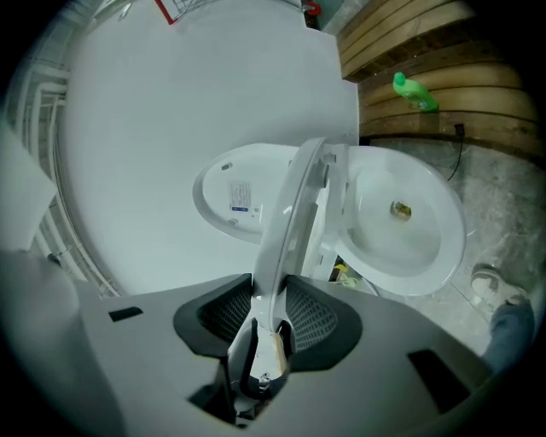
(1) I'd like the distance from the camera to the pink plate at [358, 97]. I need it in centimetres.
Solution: No pink plate in view, so I can't say.
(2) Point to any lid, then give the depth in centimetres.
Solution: [239, 197], 58.1 cm
